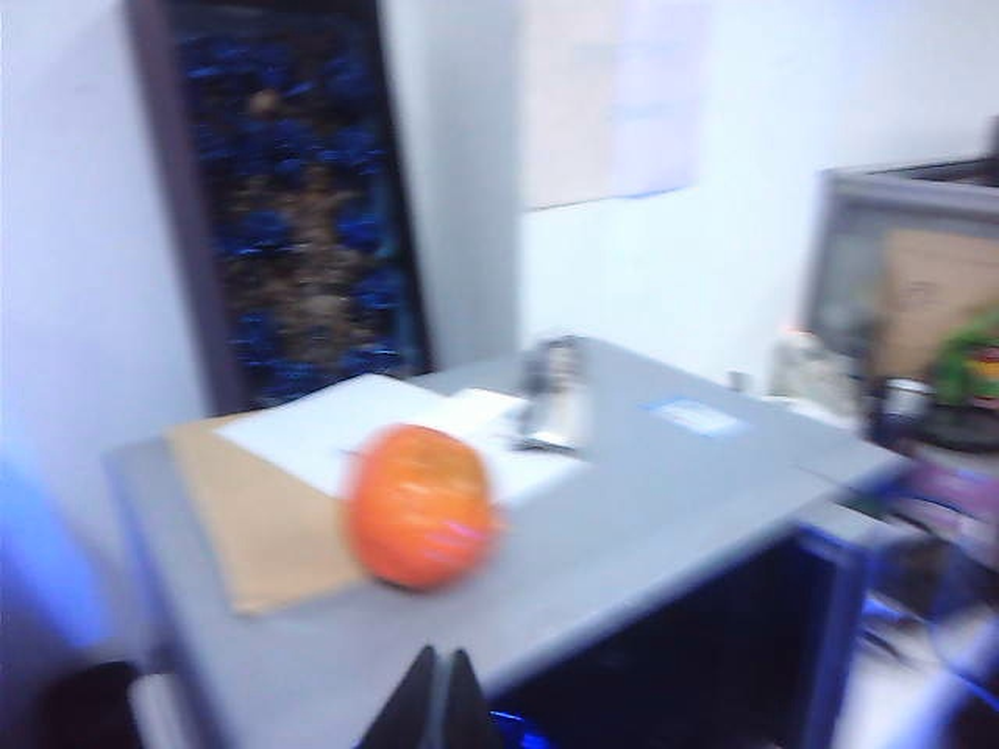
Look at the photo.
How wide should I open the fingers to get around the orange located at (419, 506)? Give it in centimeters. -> 7.6cm
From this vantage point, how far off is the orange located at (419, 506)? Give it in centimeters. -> 31.4cm
